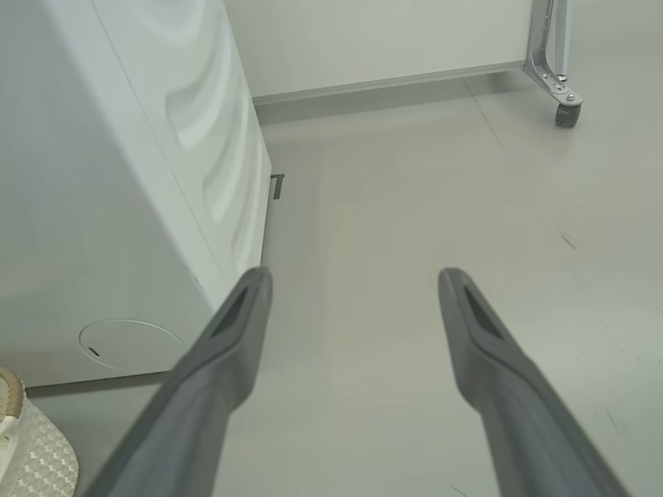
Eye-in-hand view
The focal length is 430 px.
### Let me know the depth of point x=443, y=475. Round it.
34 cm

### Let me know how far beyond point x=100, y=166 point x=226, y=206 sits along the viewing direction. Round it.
18 cm

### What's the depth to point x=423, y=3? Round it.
74 cm

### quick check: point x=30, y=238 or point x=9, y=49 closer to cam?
Point x=9, y=49

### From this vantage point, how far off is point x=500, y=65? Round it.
82 cm

